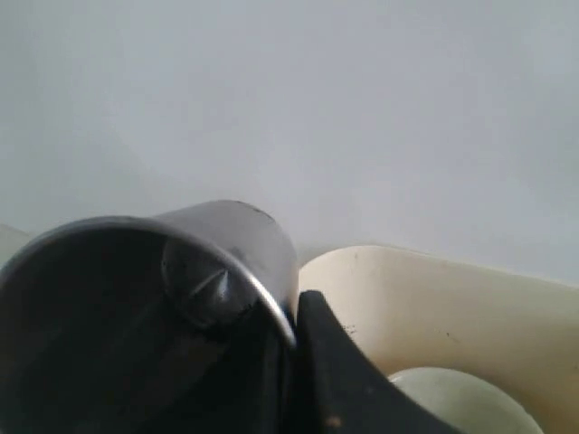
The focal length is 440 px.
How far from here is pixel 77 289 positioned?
0.125 metres

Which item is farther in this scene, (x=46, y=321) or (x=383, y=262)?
(x=383, y=262)

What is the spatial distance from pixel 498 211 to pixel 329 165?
122 millimetres

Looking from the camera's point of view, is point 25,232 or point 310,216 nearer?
point 310,216

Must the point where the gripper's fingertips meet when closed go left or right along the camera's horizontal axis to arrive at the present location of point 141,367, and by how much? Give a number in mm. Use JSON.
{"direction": "left", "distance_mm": 48}

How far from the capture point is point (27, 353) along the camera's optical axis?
0.376ft

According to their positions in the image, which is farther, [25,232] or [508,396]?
[25,232]

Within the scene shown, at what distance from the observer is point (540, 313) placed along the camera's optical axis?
11.71 inches

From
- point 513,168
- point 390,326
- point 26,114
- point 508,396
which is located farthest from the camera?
point 26,114

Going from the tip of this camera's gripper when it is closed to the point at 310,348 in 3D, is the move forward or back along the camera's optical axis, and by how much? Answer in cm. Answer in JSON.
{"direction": "back", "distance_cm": 3.3}

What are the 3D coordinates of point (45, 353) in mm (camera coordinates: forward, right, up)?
(120, -65, -41)

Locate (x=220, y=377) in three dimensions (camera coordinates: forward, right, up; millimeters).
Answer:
(76, -11, -30)

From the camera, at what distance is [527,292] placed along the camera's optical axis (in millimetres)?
297

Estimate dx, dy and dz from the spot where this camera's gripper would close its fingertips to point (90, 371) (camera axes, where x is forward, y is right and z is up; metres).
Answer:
(0.010, -0.059, -0.016)

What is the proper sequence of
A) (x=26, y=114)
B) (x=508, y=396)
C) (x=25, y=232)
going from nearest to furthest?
(x=508, y=396)
(x=26, y=114)
(x=25, y=232)

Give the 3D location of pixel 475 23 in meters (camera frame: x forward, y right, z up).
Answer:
(0.241, 0.100, 0.094)

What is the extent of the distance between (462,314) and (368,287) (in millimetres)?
72

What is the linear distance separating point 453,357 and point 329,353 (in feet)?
1.019

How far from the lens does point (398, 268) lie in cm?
34.7

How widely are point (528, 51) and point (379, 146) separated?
107 mm

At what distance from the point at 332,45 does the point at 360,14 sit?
0.028 metres

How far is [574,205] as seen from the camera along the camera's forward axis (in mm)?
263

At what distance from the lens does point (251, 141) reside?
1.233ft

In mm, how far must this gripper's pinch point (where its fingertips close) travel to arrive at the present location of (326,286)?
236

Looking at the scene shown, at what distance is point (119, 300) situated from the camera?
145 mm

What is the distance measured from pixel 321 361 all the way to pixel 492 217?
248mm

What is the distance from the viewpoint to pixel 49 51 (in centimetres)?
46.5
